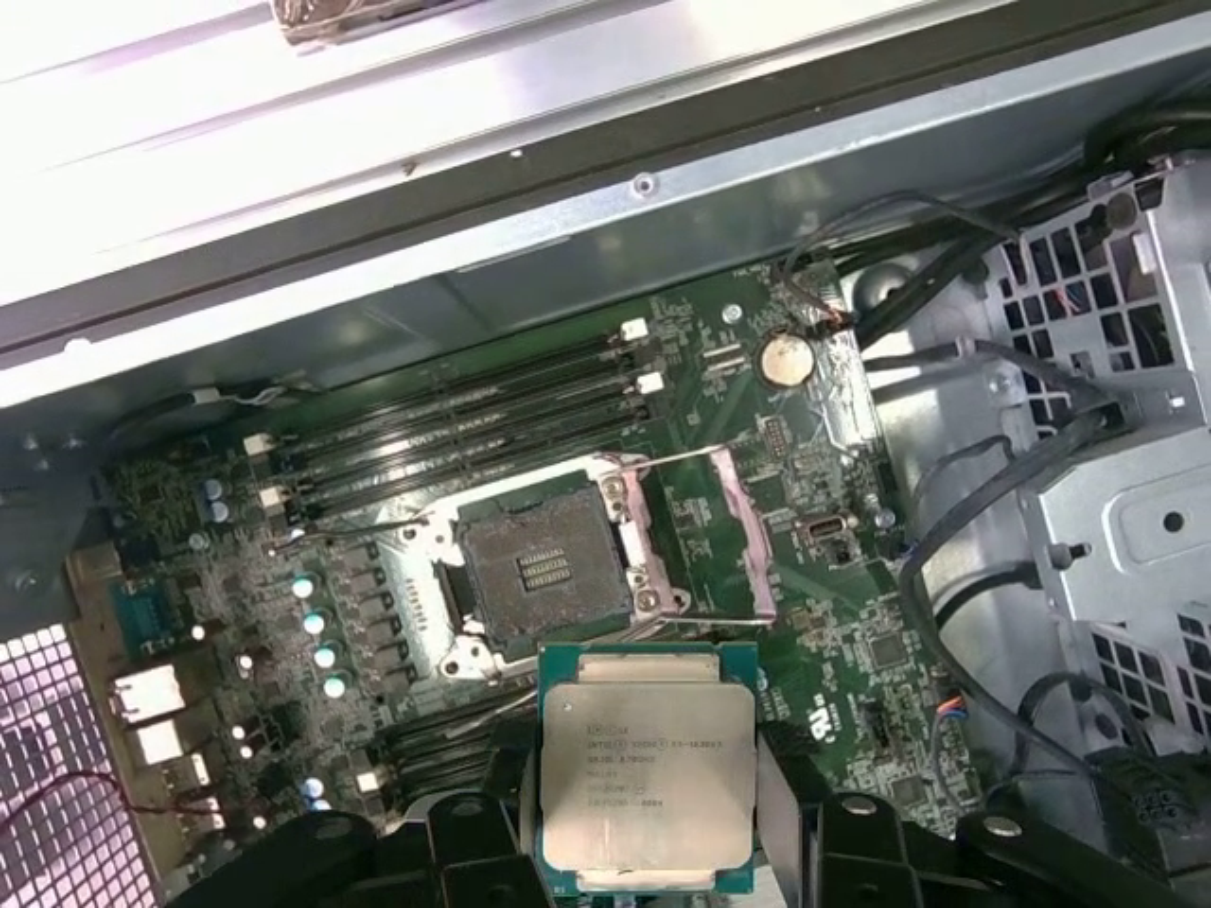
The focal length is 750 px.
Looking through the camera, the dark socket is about 29.7 centimetres away.
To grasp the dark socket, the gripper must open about 5.9 centimetres.
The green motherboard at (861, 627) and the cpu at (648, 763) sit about 18.2 centimetres from each other.
